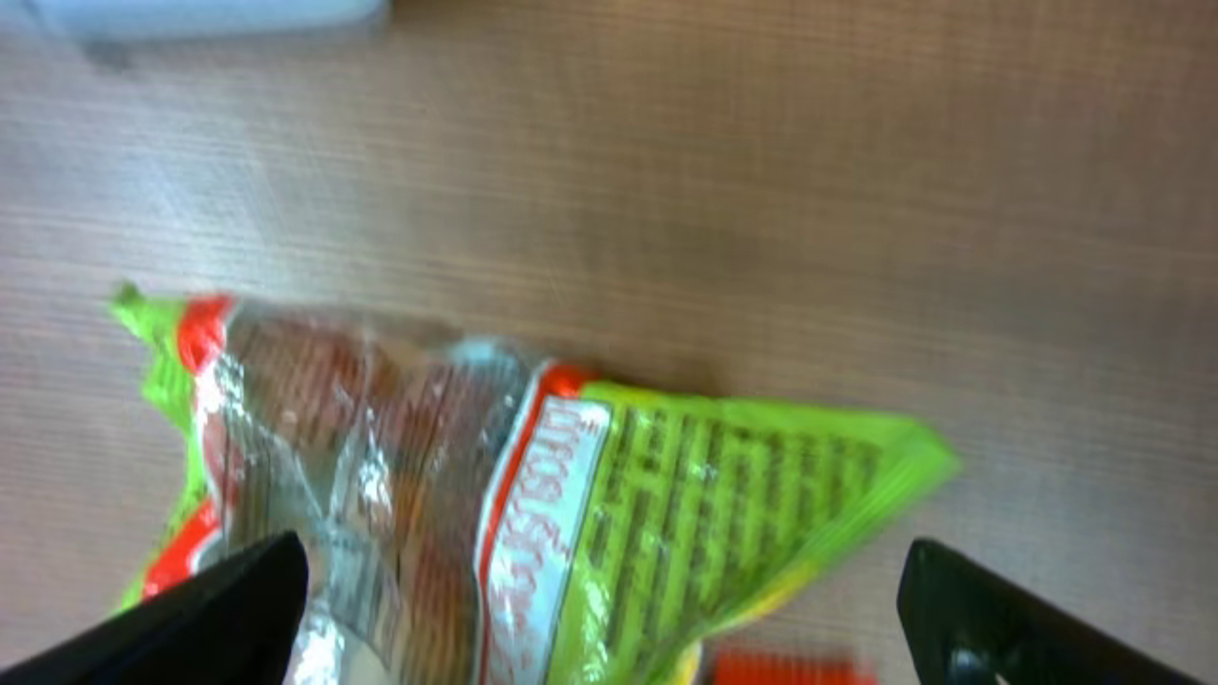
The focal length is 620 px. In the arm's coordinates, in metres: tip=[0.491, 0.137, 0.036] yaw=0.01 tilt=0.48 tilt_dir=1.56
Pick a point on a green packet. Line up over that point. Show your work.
Green packet: at (556, 520)
Going straight down, the gripper lands at: (601, 508)
Gap right in the picture ≈ -0.010 m
Gap up in the picture ≈ -0.003 m
Picture right, in the arm's axes = (cos(yaw), sin(yaw)) = (cos(0.01), sin(0.01)) = (1.000, 0.010)
Picture up, in the arm's axes = (-sin(yaw), cos(yaw)) = (-0.010, 1.000)
Move = gap right · picture right + gap up · picture up = -0.010 · (1.000, 0.010) + (-0.003) · (-0.010, 1.000) = (-0.010, -0.003) m
New position = tip + move = (0.491, 0.137) + (-0.010, -0.003) = (0.481, 0.134) m
Distance to move = √((-0.010)² + (-0.003)²) = 0.010 m
Lined up already (within 0.02 m)? 0.010 < 0.02, so yes
